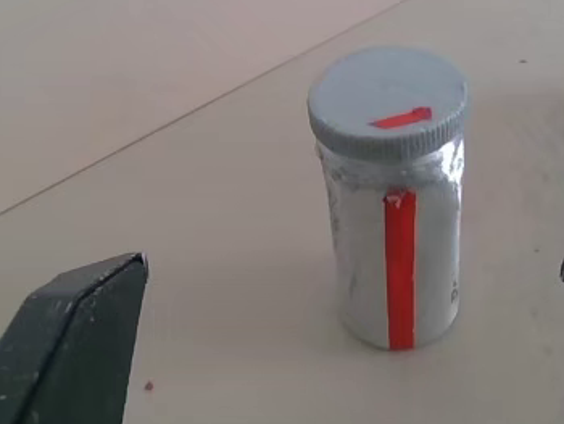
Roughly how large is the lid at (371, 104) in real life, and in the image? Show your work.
Actual span ~ 4.5 cm
Opposite edges: (308, 104), (466, 104)
Apparent span = 466 - 308 = 158 px
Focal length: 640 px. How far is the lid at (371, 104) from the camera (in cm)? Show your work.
Distance = focal length * actual span / apparent span = 640 * 4.5 / 158 = 18.2 cm
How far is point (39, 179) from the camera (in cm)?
35.1
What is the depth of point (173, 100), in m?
0.38
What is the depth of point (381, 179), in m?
0.18
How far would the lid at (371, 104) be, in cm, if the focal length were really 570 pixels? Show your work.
Distance = focal length * actual span / apparent span = 570 * 4.5 / 158 = 16.2 cm
